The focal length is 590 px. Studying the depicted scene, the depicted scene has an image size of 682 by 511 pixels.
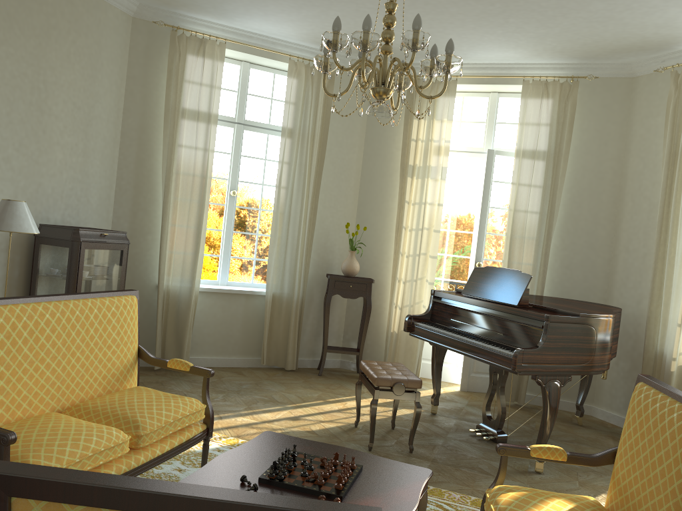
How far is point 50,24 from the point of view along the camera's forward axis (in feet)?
16.3

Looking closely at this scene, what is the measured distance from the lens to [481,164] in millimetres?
6813

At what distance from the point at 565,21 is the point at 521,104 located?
1211mm

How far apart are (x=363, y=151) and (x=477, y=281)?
258 centimetres

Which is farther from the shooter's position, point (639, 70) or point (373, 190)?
point (373, 190)

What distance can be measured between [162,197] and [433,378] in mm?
3187

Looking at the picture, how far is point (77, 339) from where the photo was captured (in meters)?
3.04

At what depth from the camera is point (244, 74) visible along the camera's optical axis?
21.7 feet

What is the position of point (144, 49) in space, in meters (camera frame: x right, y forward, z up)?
(-1.97, 5.90, 2.06)

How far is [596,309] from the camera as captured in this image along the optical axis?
16.0 ft

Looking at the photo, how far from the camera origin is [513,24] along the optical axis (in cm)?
528

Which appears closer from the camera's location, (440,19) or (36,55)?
(36,55)

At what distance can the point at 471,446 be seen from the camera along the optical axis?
4.71 m

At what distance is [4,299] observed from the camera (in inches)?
106

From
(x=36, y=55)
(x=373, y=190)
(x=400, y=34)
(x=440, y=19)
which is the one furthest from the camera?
(x=373, y=190)

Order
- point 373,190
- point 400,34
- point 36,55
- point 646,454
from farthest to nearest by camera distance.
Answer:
point 373,190 → point 400,34 → point 36,55 → point 646,454

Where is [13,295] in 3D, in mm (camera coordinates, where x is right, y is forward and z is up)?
(-2722, 4911, -335)

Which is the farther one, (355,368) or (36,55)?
(355,368)

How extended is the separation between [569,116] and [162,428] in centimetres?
504

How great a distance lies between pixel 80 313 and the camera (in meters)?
3.07

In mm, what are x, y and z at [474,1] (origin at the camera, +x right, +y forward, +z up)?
(1103, 4880, 2099)

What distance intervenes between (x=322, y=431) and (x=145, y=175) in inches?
124

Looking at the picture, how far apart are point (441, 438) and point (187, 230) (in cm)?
316
